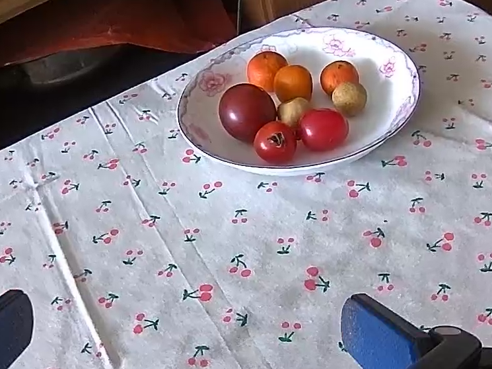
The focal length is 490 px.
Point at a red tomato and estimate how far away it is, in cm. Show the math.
Pixel: (277, 145)
Edges: (253, 142), (296, 142)
Apparent span = 296 − 253 = 43 px
Physical span ≈ 2.7 cm
Distance = focal length × physical span ÷ apparent span = 490 × 2.7 ÷ 43 = 30.8 cm
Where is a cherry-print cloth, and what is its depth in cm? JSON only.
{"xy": [189, 286], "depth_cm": 27.9}
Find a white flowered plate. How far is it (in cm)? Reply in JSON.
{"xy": [387, 71], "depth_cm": 34.6}
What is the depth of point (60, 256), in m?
0.323
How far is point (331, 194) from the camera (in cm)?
30.2
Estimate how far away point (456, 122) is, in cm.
31.2
